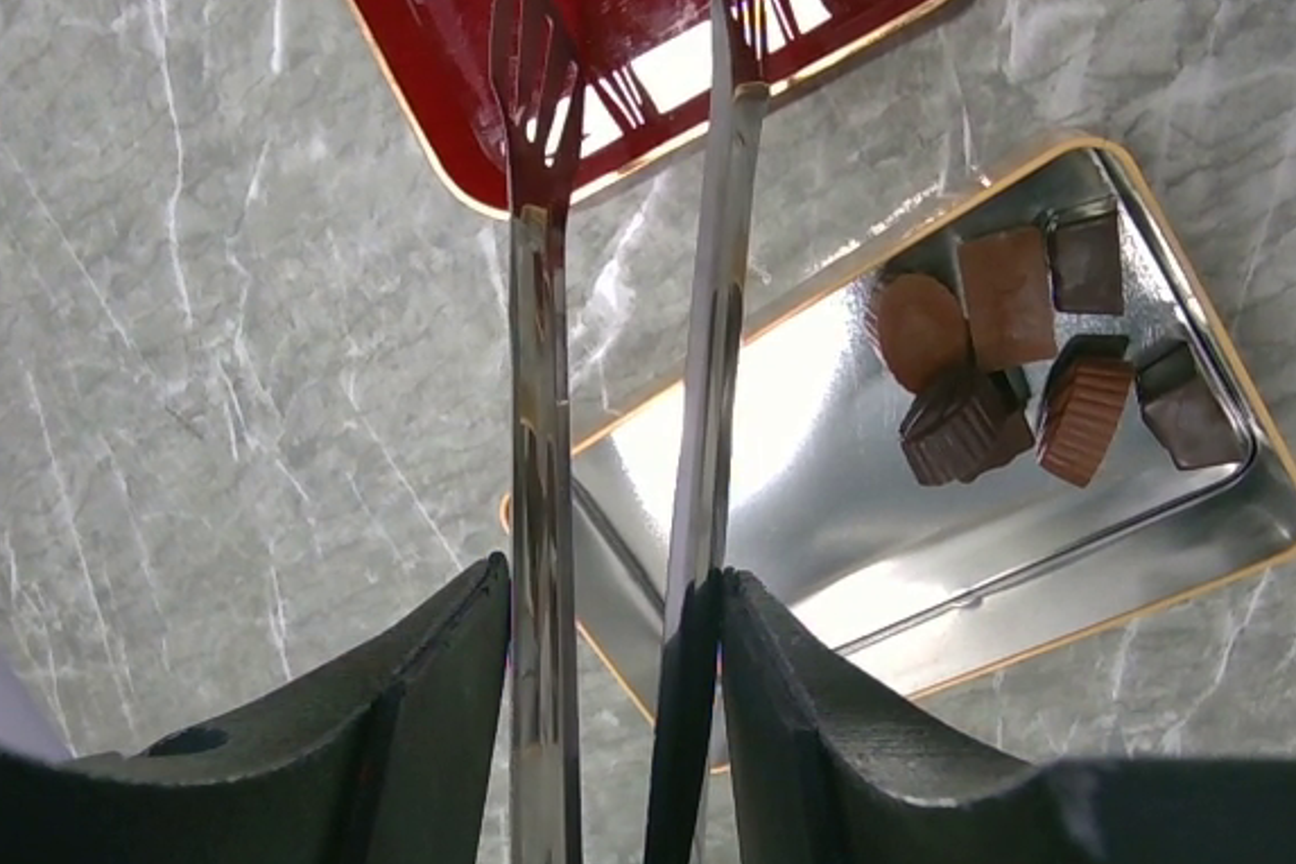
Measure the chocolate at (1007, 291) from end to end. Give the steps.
Actual size ≈ 3.6 cm
Edge pixels: (997, 235), (1021, 366)
Size in pixels = √((1021 - 997)² + (366 - 235)²) = 133 px
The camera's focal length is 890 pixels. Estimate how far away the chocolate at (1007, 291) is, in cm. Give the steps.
Depth = focal length · actual size / size in pixels = 890 · 3.6 / 133 = 24.1 cm
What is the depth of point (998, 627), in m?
0.292
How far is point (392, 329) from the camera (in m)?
0.312
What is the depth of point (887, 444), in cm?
27.6
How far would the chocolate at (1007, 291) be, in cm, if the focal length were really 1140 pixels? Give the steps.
Depth = focal length · actual size / size in pixels = 1140 · 3.6 / 133 = 30.9 cm
